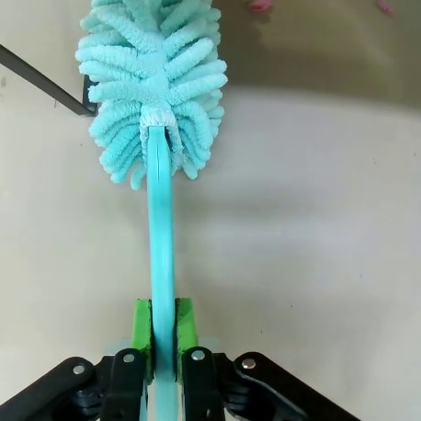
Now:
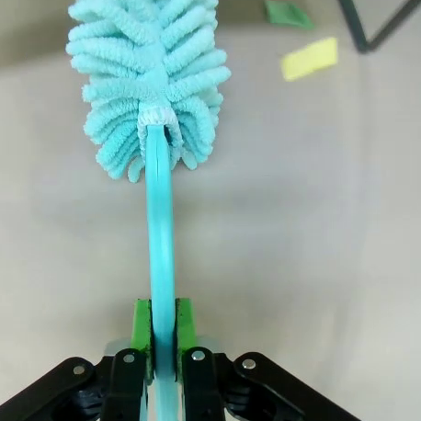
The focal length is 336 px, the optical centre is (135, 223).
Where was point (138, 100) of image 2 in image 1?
moved
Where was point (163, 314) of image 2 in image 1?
moved
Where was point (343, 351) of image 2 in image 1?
out of view
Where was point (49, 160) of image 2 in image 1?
[343, 194]
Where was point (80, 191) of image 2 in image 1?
[370, 234]
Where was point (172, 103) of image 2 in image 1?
moved
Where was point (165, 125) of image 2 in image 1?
moved
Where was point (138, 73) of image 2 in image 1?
moved
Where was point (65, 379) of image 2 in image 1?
on the gripper
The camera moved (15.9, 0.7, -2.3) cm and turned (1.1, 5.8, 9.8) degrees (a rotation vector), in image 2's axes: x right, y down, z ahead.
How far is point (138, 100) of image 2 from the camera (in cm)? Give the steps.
Same point in image 1: it moved, so can't triangulate
Estimated depth ≈ 13.1 cm
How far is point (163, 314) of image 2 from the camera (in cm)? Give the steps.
Same point in image 1: it moved, so can't triangulate
Estimated depth ≈ 12.4 cm
